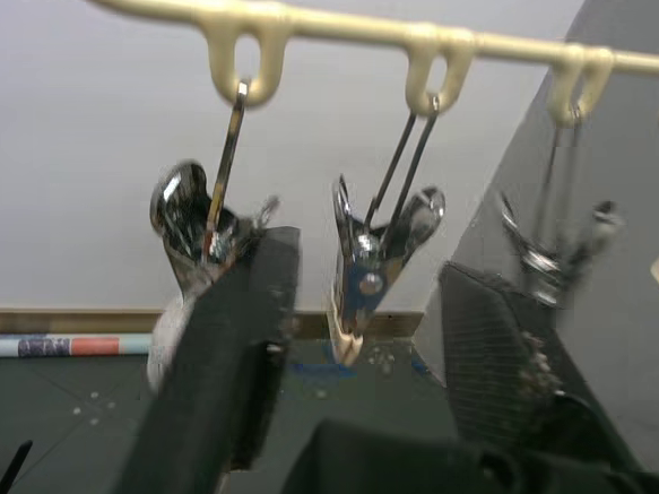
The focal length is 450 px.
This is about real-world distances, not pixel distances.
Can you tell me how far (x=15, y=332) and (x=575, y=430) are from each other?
101.8cm

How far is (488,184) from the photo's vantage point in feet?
3.141

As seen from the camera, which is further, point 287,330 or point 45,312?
point 45,312

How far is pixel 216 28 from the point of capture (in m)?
0.132

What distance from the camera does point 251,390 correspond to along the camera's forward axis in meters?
0.066

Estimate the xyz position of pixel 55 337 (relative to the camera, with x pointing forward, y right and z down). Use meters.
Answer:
(0.852, -0.518, 0.171)

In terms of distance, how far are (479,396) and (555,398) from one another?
0.015m

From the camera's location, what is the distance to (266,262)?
0.262 ft

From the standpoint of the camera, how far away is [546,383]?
65 millimetres

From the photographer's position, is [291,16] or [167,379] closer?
[167,379]

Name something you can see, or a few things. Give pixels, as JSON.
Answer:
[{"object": "silver clip", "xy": [369, 267]}]

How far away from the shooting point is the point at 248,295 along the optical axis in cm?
7.1

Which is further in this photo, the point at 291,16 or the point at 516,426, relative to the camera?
the point at 291,16

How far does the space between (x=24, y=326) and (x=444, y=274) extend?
3.172 feet

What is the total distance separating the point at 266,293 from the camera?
72mm

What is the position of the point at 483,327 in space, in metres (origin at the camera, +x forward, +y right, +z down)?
(0.082, 0.028, 0.015)

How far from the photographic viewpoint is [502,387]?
7.1 cm

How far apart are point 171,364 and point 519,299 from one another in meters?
0.060
